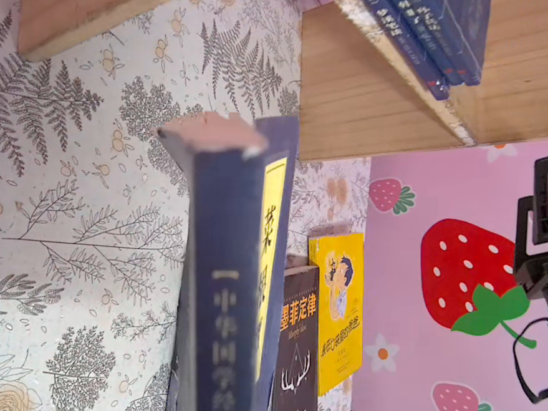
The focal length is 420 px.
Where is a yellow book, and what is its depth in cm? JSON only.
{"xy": [336, 252], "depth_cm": 62.3}
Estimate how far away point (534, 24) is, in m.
0.434
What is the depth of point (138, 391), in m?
0.357
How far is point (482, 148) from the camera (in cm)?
71.6
